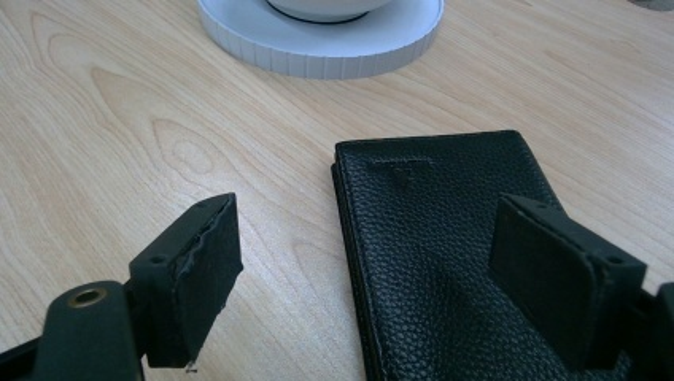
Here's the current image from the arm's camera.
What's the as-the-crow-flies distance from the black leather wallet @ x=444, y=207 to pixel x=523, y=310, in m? 0.058m
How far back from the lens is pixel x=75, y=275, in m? 0.127m
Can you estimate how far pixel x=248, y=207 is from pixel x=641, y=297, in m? 0.128m
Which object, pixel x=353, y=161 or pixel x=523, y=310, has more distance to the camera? pixel x=353, y=161
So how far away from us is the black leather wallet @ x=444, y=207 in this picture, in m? 0.136m
